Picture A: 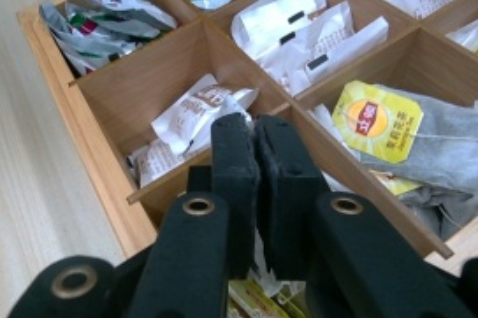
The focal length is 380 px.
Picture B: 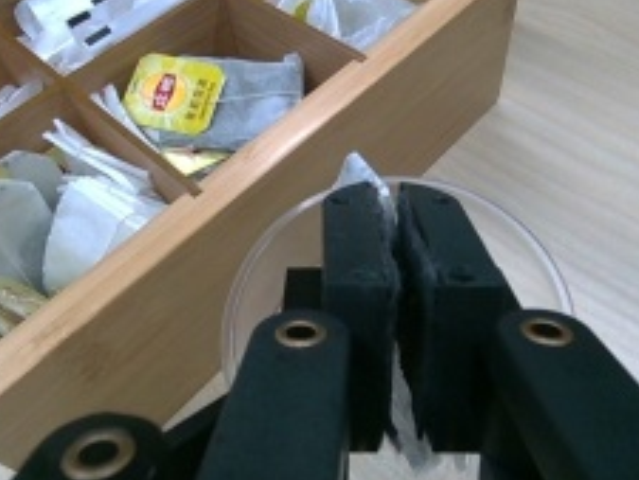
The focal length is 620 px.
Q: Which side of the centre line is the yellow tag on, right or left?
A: left
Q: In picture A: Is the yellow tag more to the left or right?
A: right
